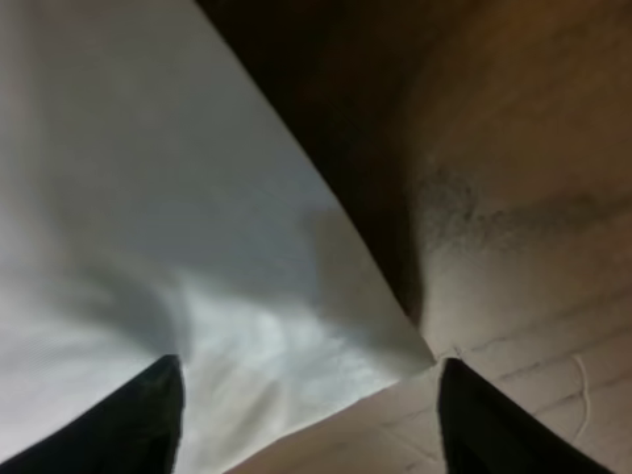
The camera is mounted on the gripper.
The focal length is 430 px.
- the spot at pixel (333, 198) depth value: 89 millimeters
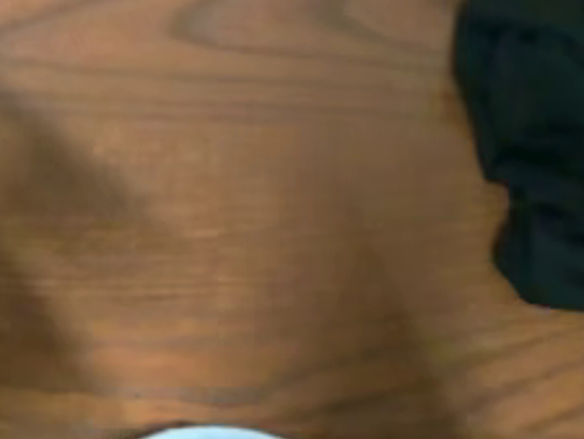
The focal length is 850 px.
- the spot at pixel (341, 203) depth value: 517 millimeters
